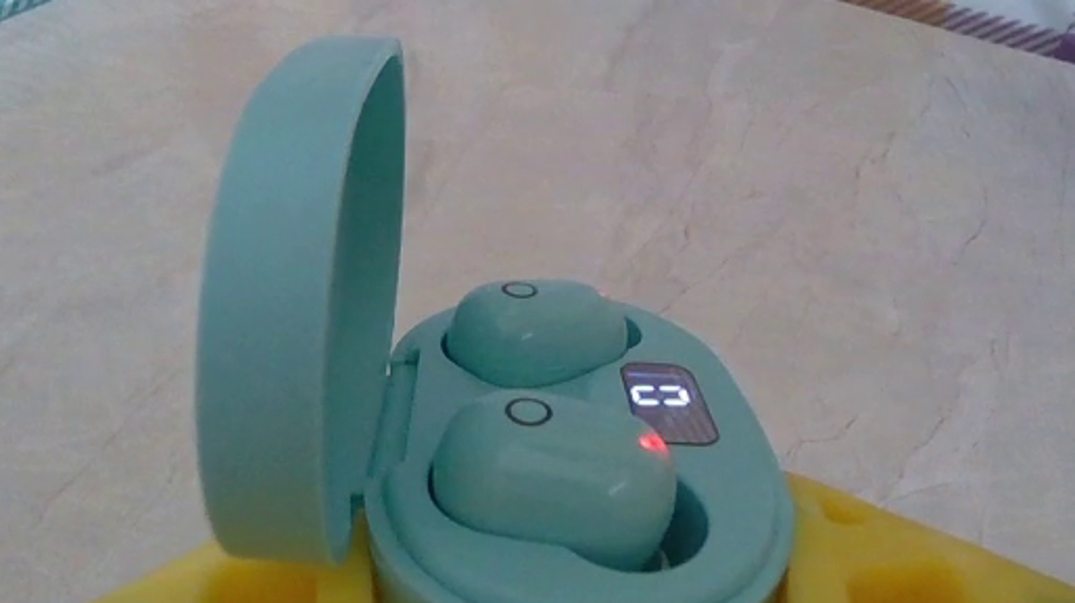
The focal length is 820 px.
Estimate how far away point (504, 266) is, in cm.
38.0
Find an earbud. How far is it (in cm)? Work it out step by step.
Position in the image: (547, 468)
Edges: (444, 440), (673, 504)
Span in the image = sqrt((673 - 444)^2 + (504 - 440)^2) = 238 px
Real span: about 2.0 cm
Depth = focal length * real span / span in the image = 820 * 2.0 / 238 = 6.9 cm
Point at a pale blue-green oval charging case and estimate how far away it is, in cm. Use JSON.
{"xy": [320, 420], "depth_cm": 5.3}
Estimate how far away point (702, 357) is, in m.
0.093
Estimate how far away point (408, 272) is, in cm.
37.2
